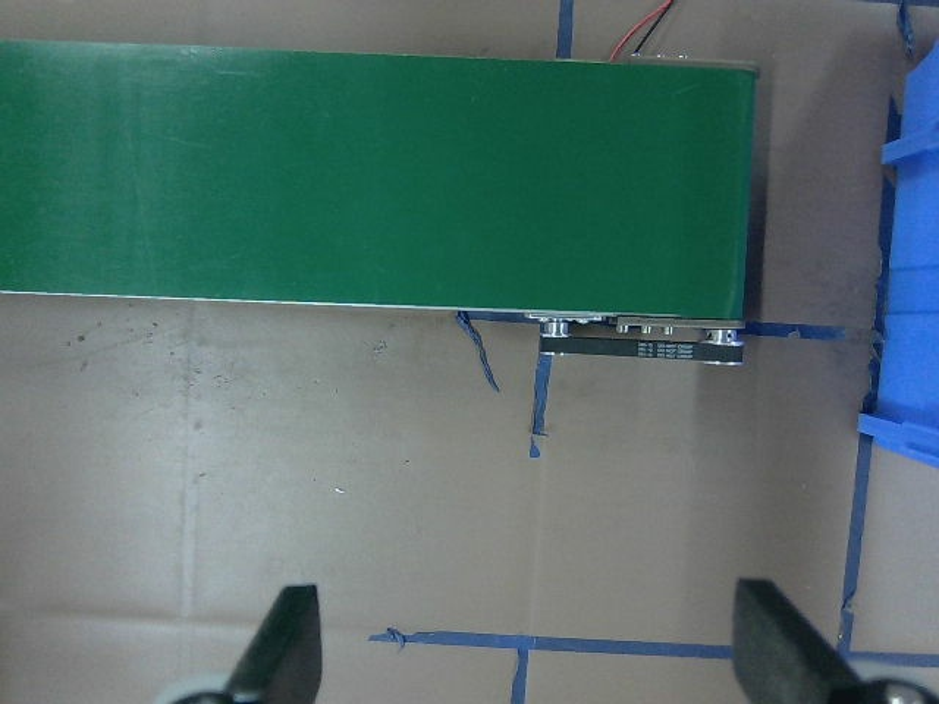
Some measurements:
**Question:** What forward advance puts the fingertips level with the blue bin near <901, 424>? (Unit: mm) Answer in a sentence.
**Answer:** The forward distance from the fingertips along the approach axis to the blue bin near <901, 424> is 282 mm.

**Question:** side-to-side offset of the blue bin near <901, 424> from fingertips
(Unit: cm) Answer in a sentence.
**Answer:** The TCP must translate sideways to align with the blue bin near <901, 424>, by 26.6 cm right.

